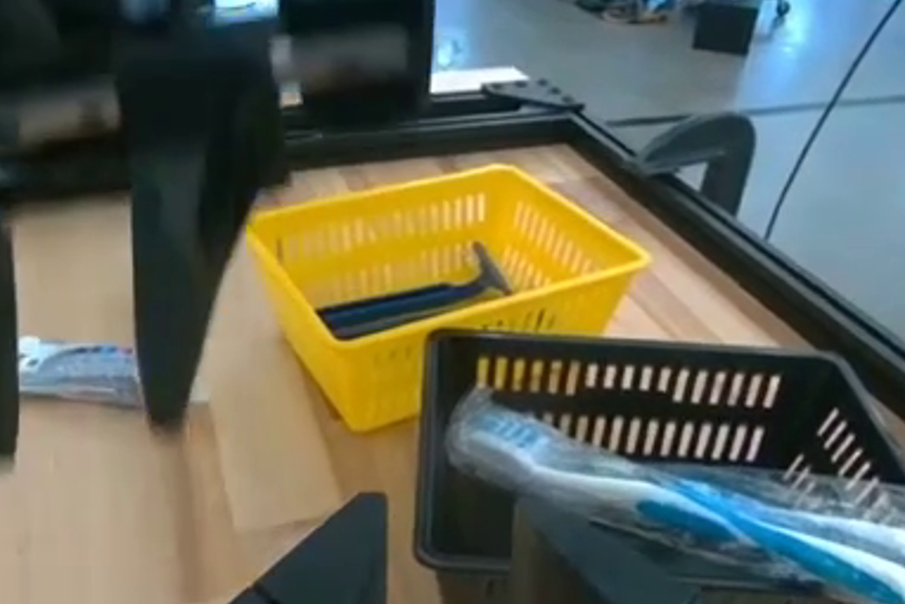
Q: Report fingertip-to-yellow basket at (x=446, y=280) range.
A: 314 millimetres, roughly.
